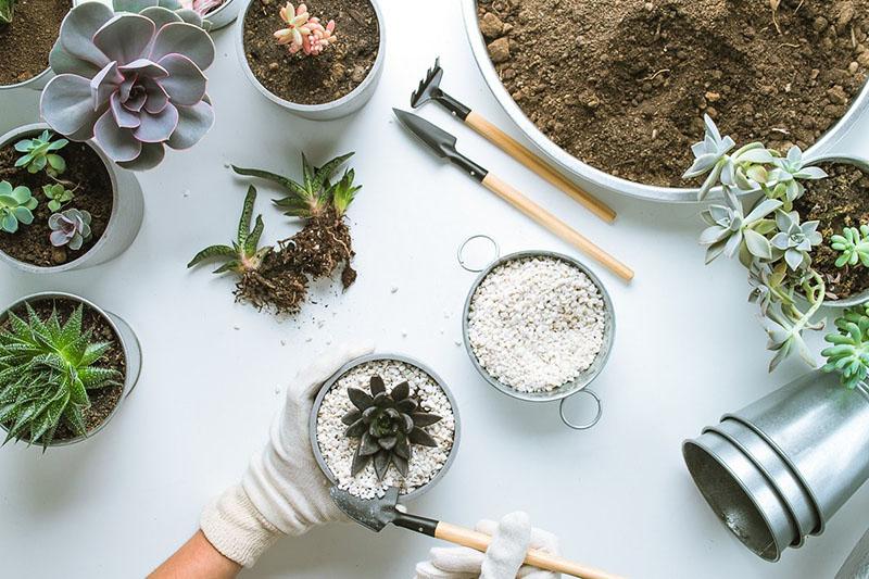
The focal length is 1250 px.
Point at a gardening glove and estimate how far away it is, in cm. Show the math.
Pixel: (278, 477)
Opposite edges: (237, 562), (343, 349)
Size in pixels = √((343 - 237)² + (562 - 349)²) = 238 px
Real size ≈ 17.0 cm
Depth = focal length × real size / size in pixels = 1250 × 17.0 / 238 = 89.3 cm
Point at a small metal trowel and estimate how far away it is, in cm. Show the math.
Pixel: (444, 530)
Opposite edges: (329, 493), (618, 578)
Size in pixels = √((618 - 329)² + (578 - 493)²) = 301 px
Real size ≈ 20.8 cm
Depth = focal length × real size / size in pixels = 1250 × 20.8 / 301 = 86.4 cm
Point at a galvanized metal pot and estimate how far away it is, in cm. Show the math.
Pixel: (568, 386)
Opposite edges: (501, 257), (592, 425)
Size in pixels = √((592 - 501)² + (425 - 257)²) = 191 px
Real size ≈ 13.6 cm
Depth = focal length × real size / size in pixels = 1250 × 13.6 / 191 = 89.0 cm
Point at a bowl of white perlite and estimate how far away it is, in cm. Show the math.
Pixel: (540, 327)
Opposite edges: (496, 260), (596, 423)
Size in pixels = √((596 - 496)² + (423 - 260)²) = 191 px
Real size ≈ 13.7 cm
Depth = focal length × real size / size in pixels = 1250 × 13.7 / 191 = 89.7 cm
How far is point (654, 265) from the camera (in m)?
0.93
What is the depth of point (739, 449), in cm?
84.7
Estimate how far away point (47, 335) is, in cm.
84.8
